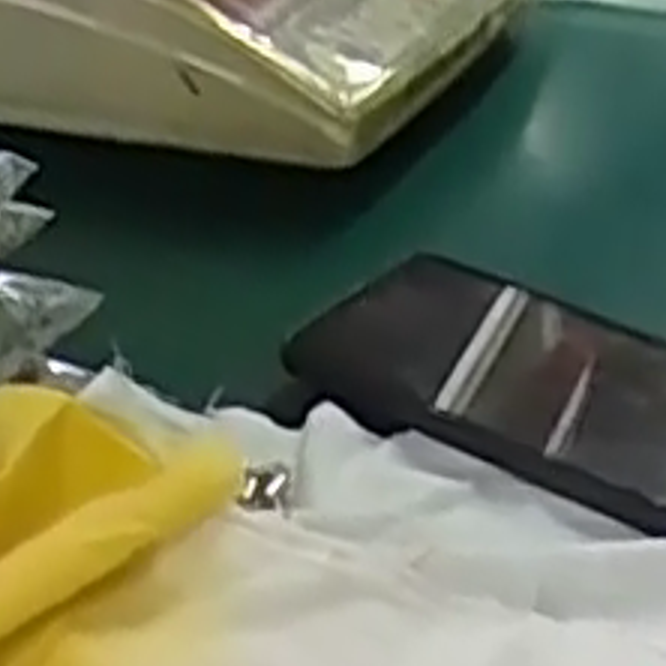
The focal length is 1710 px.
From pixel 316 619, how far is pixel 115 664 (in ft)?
0.18

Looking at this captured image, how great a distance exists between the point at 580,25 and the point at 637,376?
0.38m

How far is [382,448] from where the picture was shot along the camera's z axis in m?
0.52

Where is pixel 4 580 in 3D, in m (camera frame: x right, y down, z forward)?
(-0.081, 0.061, 0.418)

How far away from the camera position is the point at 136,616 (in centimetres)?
43.9

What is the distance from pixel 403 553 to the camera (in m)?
0.45

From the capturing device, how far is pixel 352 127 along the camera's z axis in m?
0.65

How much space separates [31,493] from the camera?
44.4 centimetres

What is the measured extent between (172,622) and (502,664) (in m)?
0.09

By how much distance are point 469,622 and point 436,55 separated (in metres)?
0.32

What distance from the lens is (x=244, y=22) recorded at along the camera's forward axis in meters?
0.66

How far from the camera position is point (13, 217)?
0.51 meters

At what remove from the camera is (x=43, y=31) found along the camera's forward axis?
2.233ft

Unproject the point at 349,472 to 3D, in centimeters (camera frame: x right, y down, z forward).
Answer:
(0.5, 4.1, 50.5)

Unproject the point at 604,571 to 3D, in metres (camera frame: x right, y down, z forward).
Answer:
(0.071, 0.063, 0.450)

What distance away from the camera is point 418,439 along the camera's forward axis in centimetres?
51.5
